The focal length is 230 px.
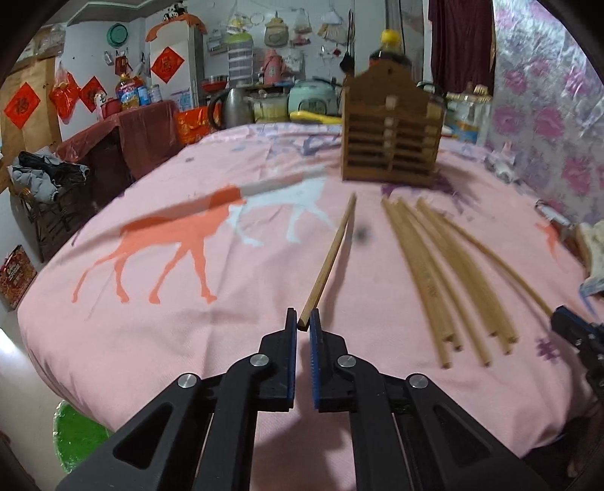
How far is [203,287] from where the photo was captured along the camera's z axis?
0.544 ft

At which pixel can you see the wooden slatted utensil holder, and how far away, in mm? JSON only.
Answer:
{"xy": [390, 139], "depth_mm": 275}

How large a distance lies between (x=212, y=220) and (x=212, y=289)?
4.13 inches

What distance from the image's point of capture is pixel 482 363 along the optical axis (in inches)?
4.27

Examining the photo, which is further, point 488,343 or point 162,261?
point 162,261

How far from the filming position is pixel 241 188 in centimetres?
27.8

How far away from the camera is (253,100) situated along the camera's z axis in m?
0.830

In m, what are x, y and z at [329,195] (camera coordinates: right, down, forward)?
(0.032, -0.077, 0.281)

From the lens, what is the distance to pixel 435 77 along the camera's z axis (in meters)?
0.763

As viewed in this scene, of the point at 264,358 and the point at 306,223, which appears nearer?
the point at 264,358

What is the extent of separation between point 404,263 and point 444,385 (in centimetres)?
11.0

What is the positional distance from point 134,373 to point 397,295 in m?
0.191

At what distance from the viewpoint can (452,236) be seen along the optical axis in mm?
218

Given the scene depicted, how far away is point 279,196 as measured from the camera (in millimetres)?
278

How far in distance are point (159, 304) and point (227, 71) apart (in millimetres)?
2706

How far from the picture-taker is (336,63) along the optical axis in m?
1.751

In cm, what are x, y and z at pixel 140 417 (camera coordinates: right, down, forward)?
(-4.6, 4.6, 4.1)

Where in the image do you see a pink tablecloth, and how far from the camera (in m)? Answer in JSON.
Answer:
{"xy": [188, 340], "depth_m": 0.129}

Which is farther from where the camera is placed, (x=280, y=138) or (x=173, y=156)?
(x=173, y=156)
